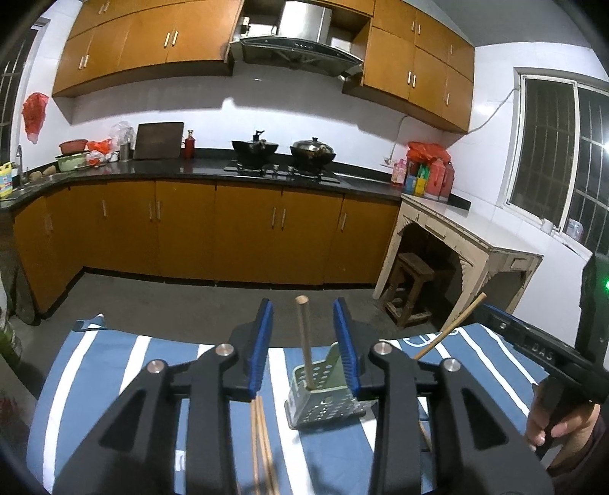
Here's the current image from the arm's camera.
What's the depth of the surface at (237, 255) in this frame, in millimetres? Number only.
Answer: 1429
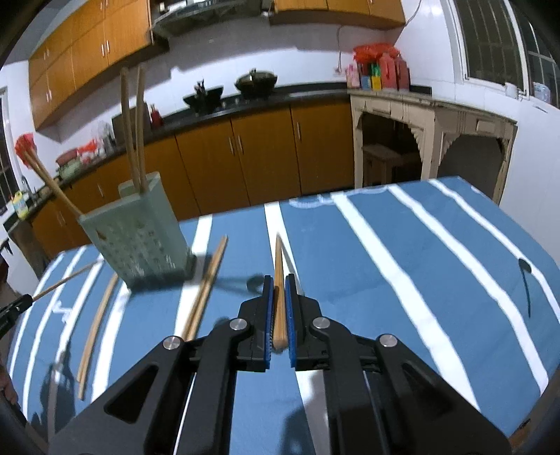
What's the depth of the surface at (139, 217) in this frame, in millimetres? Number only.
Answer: 211
